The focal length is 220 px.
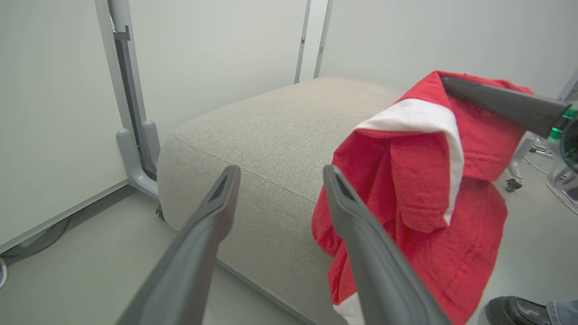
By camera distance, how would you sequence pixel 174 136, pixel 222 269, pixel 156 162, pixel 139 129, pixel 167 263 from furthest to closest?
pixel 156 162 > pixel 139 129 > pixel 222 269 > pixel 174 136 > pixel 167 263

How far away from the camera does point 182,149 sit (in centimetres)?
41.8

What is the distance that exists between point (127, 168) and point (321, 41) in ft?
4.005

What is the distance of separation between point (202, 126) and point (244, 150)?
0.130 metres

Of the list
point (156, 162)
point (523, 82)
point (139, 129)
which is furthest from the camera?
point (523, 82)

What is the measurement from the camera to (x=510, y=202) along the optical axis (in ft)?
3.232

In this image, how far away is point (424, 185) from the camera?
0.136 m

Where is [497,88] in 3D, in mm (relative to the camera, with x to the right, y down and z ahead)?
(144, -47, 147)

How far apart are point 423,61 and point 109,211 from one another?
4.961ft

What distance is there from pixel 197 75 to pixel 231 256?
643 mm

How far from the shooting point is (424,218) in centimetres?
13.8

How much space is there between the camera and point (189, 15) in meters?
0.676

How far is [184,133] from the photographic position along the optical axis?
0.442 m

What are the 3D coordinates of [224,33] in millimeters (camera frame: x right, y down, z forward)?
(-246, -466, 824)

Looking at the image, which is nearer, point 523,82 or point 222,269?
point 222,269

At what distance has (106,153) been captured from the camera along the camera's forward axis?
59.9 cm

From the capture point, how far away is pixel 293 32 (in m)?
1.272

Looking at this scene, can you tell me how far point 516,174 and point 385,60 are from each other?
89.2 centimetres

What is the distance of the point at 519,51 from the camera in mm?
954

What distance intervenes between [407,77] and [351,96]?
72.5 cm

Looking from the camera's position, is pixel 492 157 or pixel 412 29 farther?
pixel 412 29

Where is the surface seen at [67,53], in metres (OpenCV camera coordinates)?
(-0.484, -0.223, 0.450)

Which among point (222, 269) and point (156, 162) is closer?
point (222, 269)
